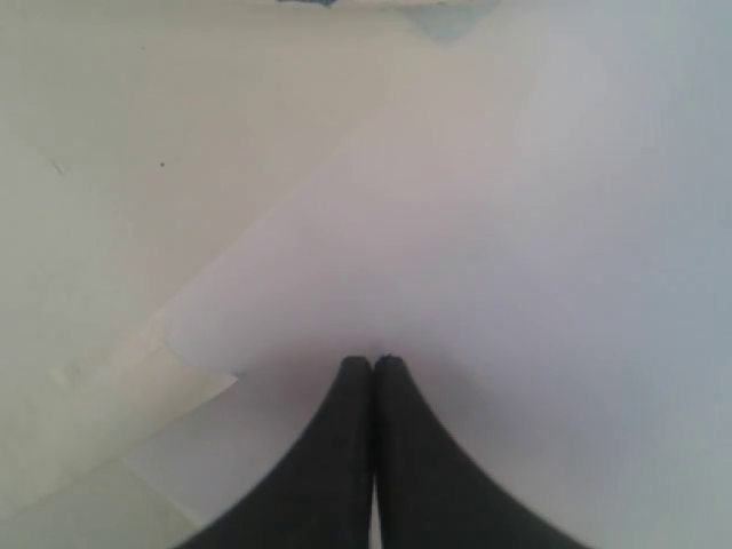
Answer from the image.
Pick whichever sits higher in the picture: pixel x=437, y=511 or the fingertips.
The fingertips.

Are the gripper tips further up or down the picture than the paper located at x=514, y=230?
Down.

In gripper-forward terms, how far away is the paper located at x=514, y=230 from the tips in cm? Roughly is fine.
5 centimetres.

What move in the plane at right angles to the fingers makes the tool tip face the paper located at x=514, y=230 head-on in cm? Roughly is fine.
Right 4 centimetres / up 2 centimetres.

